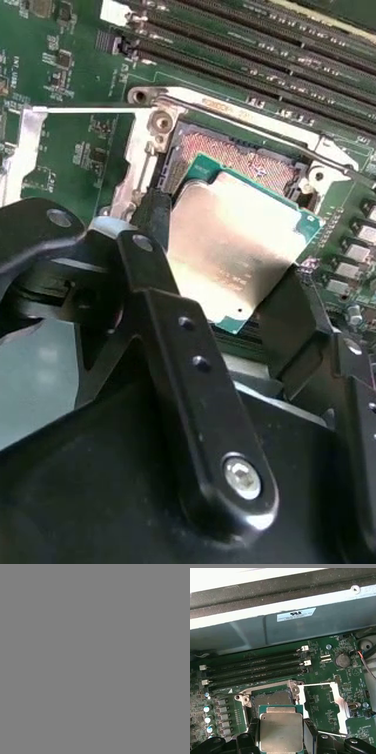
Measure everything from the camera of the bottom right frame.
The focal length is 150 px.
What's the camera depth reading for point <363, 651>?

249 mm.

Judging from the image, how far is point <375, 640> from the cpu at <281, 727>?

216 mm.

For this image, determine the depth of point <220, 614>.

76 mm.

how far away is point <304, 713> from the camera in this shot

210 mm.

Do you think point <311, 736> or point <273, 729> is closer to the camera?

Point <311, 736>.

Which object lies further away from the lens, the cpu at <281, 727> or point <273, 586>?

The cpu at <281, 727>.

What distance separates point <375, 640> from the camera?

260 mm.

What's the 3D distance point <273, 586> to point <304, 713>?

175 mm.

